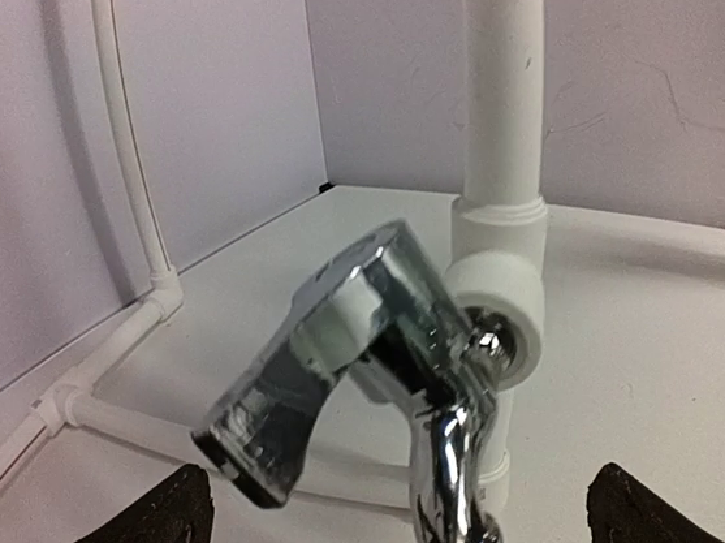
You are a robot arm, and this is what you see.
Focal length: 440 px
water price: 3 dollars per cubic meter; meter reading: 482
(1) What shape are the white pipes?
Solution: The white pipes are long and cylindrical.
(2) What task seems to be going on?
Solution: Probably reaching for a faucet to operate it
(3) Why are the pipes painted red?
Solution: They aren't red; they're white.
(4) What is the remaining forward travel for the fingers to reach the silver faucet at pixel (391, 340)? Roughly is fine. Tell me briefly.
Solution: About 1 cm, forward only.
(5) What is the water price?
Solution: 3 dollars per cubic meter
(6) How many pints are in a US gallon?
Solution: 8 pints
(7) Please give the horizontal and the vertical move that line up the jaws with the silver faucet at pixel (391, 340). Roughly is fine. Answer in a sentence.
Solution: Correction is 0 cm to the left and 4 cm up.
